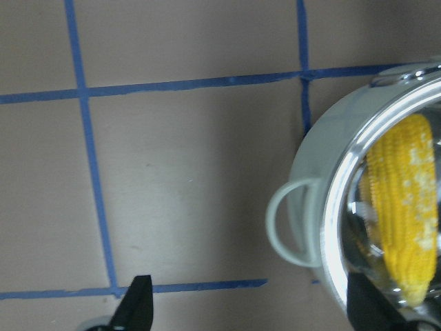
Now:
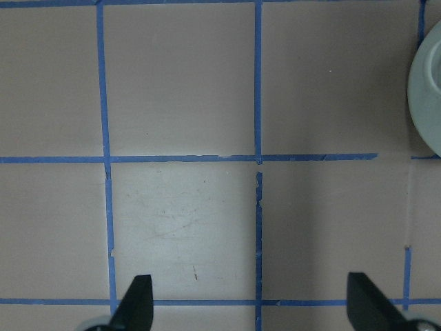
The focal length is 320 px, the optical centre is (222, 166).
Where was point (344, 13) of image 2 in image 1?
[201, 105]
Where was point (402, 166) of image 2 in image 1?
[298, 294]
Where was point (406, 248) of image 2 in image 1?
out of view
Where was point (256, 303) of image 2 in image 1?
out of view
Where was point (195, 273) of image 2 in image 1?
out of view
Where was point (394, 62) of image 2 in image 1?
[275, 165]
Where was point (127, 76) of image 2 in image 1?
out of view
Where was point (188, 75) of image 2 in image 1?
[10, 195]
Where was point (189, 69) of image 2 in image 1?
[10, 188]
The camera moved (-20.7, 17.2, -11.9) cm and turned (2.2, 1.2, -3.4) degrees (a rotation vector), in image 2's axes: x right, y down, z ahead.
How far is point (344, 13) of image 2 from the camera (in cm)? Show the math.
In image 1: (201, 105)
Lens distortion: small
With the camera's turn undone = (201, 105) rotated by (-2.2, -1.2, 3.4) degrees = (198, 116)
Parallax in x = 198 - 344 = -146 px
Pixels from centre = 198 - 222 = -24 px
Depth = (focal length × move right - pixels from centre × move ahead) / parallax = (320 × (-20.7) - (-24) × (-11.9)) / (-146) = (-6624 - 285.6) / (-146) = -6909.6 / (-146) = 47.3 cm
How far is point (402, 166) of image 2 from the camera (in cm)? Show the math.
In image 1: (298, 294)
Lens distortion: small
With the camera's turn undone = (298, 294) rotated by (-2.2, -1.2, 3.4) degrees = (284, 312)
Parallax in y = 312 - 166 = 146 px
Pixels from centre = 312 - 166 = 146 px
Depth = (focal length × move down - pixels from centre × move ahead) / parallax = (320 × 17.2 - 146 × (-11.9)) / 146 = (5504 - (-1737.4)) / 146 = 7241.4 / 146 = 49.6 cm
